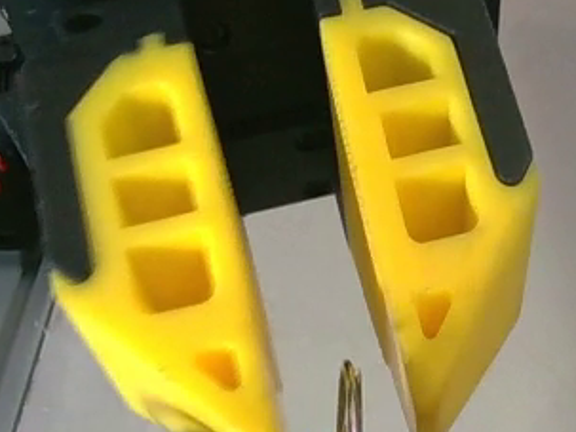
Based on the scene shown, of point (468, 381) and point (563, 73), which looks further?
point (563, 73)

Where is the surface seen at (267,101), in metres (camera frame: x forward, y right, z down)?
(0.153, -0.004, -0.023)

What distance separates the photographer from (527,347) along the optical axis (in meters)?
0.33

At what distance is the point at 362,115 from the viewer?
0.365 ft

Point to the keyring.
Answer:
[348, 404]

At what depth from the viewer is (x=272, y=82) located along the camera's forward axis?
150mm

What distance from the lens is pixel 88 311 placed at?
0.336ft

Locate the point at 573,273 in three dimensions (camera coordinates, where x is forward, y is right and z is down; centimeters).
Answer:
(35.9, 14.1, 2.8)

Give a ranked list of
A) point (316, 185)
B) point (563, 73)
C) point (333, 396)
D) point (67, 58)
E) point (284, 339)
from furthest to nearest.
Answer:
point (563, 73) > point (284, 339) > point (333, 396) > point (316, 185) > point (67, 58)

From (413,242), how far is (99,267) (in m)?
0.04

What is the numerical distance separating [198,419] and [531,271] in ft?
0.96

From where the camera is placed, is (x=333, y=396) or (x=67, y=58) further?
(x=333, y=396)

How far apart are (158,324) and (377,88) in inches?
2.04

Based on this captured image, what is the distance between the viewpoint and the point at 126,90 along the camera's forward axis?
117 mm

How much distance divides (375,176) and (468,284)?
2.0 cm

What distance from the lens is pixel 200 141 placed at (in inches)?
4.43

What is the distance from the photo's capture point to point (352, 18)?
0.391 feet

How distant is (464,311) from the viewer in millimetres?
98
